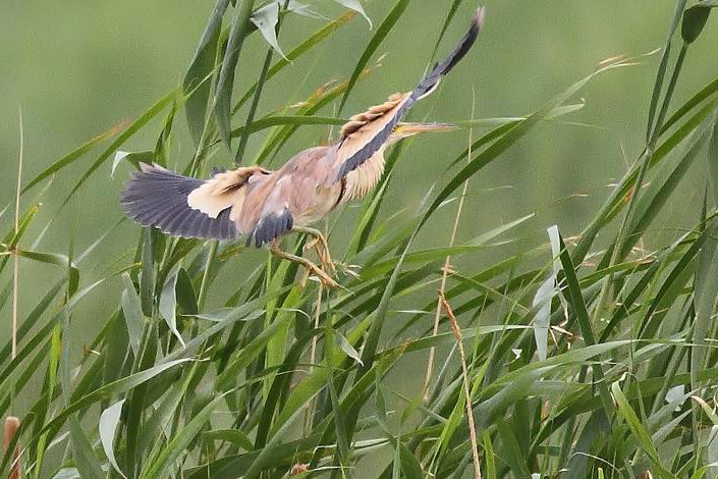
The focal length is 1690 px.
**What is the distance between the camera and the bittern? A rough figure will do.**
5 ft

